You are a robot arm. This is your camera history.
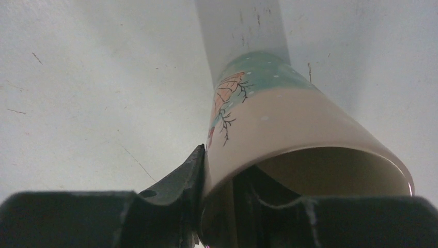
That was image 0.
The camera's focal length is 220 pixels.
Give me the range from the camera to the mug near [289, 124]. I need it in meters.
The mug near [289, 124] sits 0.088 metres from the camera.
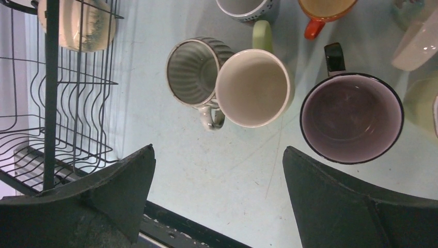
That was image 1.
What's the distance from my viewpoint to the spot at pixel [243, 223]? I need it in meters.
Relative to the camera, the spot at pixel [243, 223] sits at a depth of 0.373 metres.
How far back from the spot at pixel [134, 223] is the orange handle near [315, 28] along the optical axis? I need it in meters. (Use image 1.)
From the camera, the orange handle near [315, 28] is more distant than the spot at pixel [134, 223] by 0.133 metres.
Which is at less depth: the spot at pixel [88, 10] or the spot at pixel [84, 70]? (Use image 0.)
In the depth comparison of the spot at pixel [88, 10] and the spot at pixel [84, 70], the closer one is the spot at pixel [88, 10].
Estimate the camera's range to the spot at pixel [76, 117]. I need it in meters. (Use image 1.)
Measured from the camera, the spot at pixel [76, 117] is 0.512 metres away.
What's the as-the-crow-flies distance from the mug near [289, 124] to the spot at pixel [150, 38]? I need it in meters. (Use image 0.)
The 3D distance between the mug near [289, 124] and the spot at pixel [150, 38] comes to 0.146 metres.
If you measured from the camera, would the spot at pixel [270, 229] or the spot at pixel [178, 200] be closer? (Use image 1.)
The nearer to the camera, of the spot at pixel [270, 229] and the spot at pixel [178, 200], is the spot at pixel [270, 229].
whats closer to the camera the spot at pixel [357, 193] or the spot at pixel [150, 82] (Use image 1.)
In the depth comparison of the spot at pixel [357, 193] and the spot at pixel [150, 82], the closer one is the spot at pixel [357, 193].
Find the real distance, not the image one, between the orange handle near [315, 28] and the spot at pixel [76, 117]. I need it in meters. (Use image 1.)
The 3D distance between the orange handle near [315, 28] and the spot at pixel [76, 117] comes to 0.521 metres.
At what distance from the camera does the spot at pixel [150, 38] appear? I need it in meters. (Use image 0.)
The distance between the lens and the spot at pixel [150, 38] is 0.183 metres.
